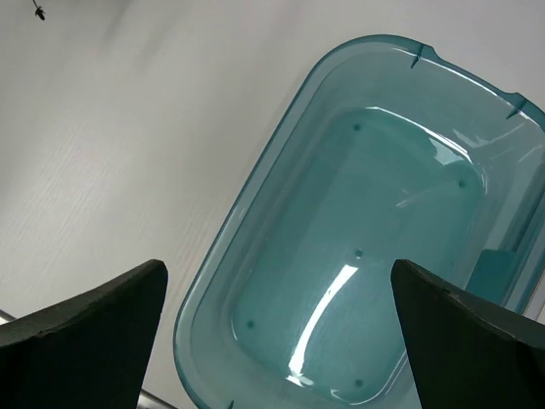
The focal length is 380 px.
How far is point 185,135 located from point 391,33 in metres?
0.249

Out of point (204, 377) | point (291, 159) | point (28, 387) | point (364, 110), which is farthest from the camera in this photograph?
point (364, 110)

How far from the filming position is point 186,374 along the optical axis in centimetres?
31.0

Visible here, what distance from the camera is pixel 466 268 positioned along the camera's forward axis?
381 mm

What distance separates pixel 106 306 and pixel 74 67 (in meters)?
0.402

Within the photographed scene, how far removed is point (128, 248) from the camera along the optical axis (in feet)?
1.322

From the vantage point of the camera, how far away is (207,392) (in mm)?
310

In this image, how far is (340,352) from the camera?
38.5 cm

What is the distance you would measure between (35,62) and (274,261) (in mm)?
335

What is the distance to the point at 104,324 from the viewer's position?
0.101 m

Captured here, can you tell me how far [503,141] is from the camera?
14.06 inches

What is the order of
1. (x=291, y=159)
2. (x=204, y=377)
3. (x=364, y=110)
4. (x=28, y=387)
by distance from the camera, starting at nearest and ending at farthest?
(x=28, y=387)
(x=204, y=377)
(x=291, y=159)
(x=364, y=110)

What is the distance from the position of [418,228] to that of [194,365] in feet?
0.836

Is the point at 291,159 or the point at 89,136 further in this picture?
the point at 89,136

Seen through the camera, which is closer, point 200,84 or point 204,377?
point 204,377

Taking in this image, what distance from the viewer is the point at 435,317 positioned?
0.105m

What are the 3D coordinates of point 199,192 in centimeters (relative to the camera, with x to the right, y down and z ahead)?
(-7.6, -1.3, 40.6)

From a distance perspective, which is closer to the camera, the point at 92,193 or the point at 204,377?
the point at 204,377

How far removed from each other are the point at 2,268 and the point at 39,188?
0.300 feet

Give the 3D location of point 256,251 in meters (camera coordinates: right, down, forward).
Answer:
(-0.016, 0.049, 0.397)

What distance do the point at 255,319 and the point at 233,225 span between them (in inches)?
4.83

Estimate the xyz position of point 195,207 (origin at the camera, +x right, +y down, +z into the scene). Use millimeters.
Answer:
(-80, 4, 405)

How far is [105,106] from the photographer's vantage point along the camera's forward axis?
41.7cm
